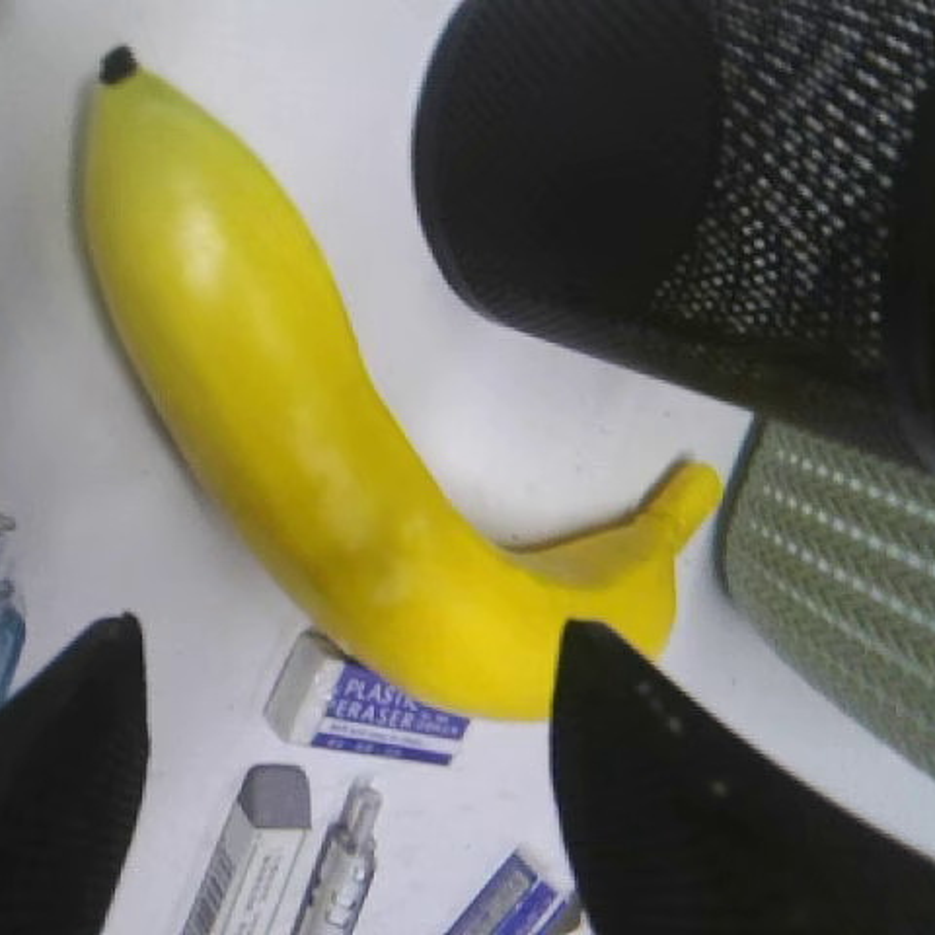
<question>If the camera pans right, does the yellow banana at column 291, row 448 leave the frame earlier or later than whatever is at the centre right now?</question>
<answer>Earlier</answer>
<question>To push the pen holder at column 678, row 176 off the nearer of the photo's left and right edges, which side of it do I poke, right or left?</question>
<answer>Left</answer>
